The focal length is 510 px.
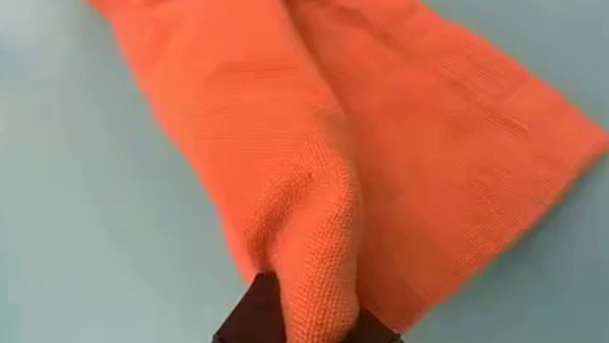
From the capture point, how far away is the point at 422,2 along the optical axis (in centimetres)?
17.5

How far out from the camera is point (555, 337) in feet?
0.486

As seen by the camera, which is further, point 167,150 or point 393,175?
point 167,150

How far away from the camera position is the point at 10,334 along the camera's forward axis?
304 mm

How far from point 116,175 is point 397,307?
16.9 cm

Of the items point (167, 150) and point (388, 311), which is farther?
point (167, 150)

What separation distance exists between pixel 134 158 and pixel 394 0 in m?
0.142

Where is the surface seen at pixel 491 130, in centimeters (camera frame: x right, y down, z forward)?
(5.3, -1.1, 15.6)

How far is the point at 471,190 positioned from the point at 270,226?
65 millimetres

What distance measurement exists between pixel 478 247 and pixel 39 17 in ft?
0.927

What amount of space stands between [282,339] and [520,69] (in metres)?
0.114

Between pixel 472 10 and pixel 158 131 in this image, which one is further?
pixel 158 131

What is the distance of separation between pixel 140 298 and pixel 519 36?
0.626ft

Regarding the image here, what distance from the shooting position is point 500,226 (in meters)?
0.149

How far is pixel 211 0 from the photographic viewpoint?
165 mm

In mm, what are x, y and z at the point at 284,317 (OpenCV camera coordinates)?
(-4, 24, 83)

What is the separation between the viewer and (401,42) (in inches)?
6.70

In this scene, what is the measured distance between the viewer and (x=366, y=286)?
14.5 centimetres

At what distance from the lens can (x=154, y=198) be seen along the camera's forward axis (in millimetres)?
237

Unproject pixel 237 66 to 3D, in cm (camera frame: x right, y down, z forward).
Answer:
(-2.0, -3.1, 15.1)

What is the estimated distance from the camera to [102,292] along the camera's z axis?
0.834 ft
